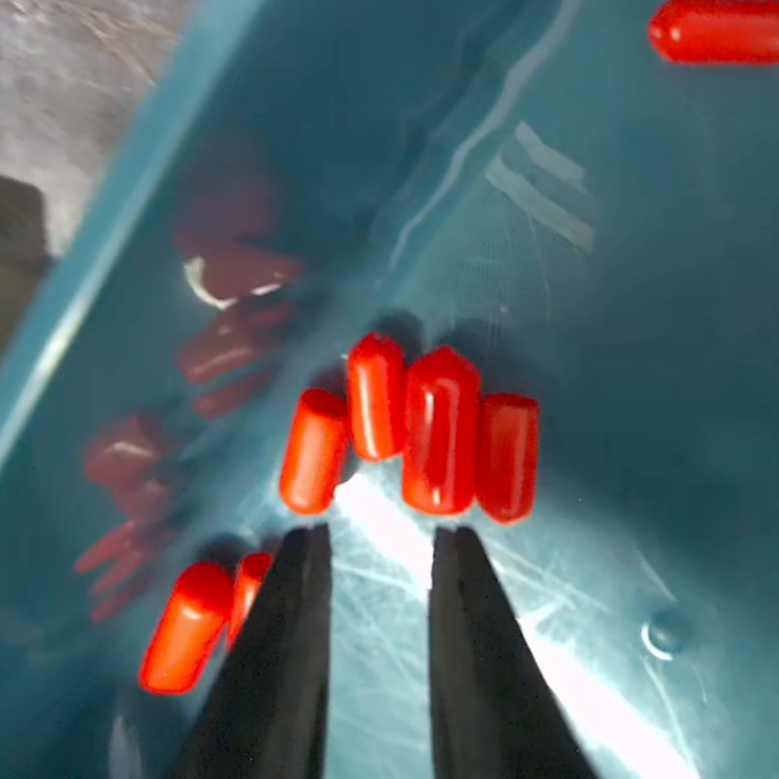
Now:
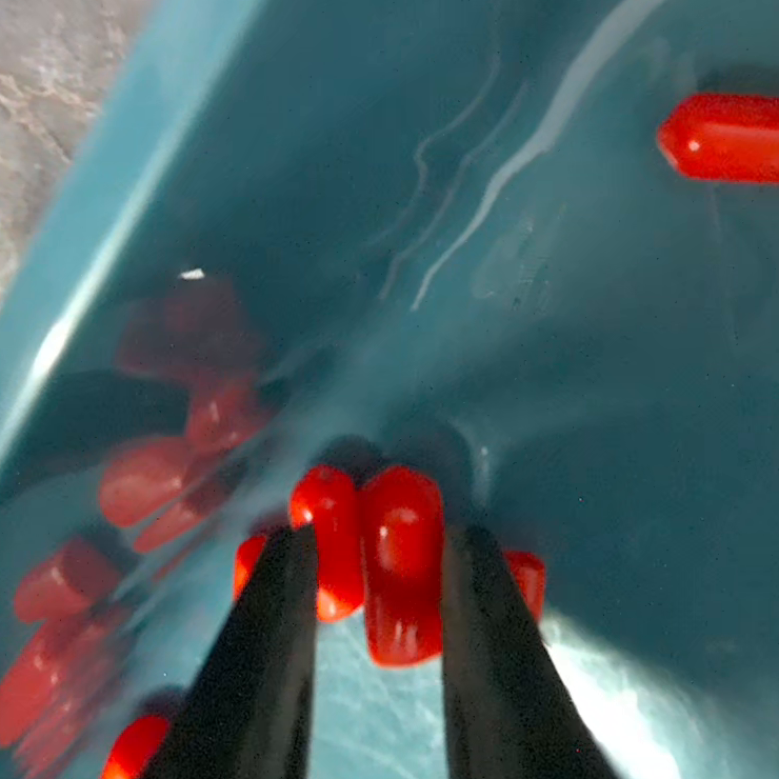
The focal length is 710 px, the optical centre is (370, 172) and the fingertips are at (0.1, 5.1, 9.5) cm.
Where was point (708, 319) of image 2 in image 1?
[691, 186]
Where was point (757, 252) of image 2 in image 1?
[724, 119]
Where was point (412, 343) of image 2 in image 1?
[443, 220]
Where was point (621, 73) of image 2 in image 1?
out of view
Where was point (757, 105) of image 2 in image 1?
[725, 1]
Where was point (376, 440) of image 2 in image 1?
[411, 305]
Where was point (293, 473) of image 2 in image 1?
[340, 334]
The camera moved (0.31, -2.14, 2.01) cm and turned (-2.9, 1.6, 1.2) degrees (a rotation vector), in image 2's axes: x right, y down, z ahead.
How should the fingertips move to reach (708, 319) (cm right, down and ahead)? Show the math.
Same point in image 1: (691, 186)
Lens distortion: small
Without the rotation = (691, 186) rotated by (2.9, -1.6, -1.2) degrees = (667, 144)
Shift in y = 144 - 319 = -175 px
Pixels from centre = 144 - 172 = -28 px
Depth = (focal length * move down - pixels from centre * move ahead) / shift = (710 * (-2.14) - (-28) * 2.01) / (-175) = (-1519.4 - (-56.28)) / (-175) = -1463.12 / (-175) = 8.4 cm
Right of the camera = (x - centre x) * depth / focal length = (708 - 370) * 8.4 / 710 = 4.0 cm
Down from the camera = (y - centre y) * depth / focal length = (319 - 172) * 8.4 / 710 = 1.7 cm
Offset = (right, down, depth) - fingertips = (4.0, 1.7, 8.4) - (0.1, 5.1, 9.5) = (3.9, -3.4, -1.1) cm
If I closed now, would that point be between the fingertips? no
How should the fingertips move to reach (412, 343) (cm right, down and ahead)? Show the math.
Same point in image 1: (443, 220)
Lens distortion: small
Without the rotation = (443, 220) rotated by (2.9, -1.6, -1.2) degrees = (423, 183)
Shift in y = 183 - 343 = -160 px
Pixels from centre = 183 - 172 = 11 px
Depth = (focal length * move down - pixels from centre * move ahead) / shift = (710 * (-2.14) - 11 * 2.01) / (-160) = (-1519.4 - 22.11) / (-160) = -1541.51 / (-160) = 9.6 cm
Right of the camera = (x - centre x) * depth / focal length = (412 - 370) * 9.6 / 710 = 0.6 cm
Down from the camera = (y - centre y) * depth / focal length = (343 - 172) * 9.6 / 710 = 2.3 cm
Offset = (right, down, depth) - fingertips = (0.6, 2.3, 9.6) - (0.1, 5.1, 9.5) = (0.5, -2.8, 0.1) cm
If I closed now, would that point be between the fingertips? no
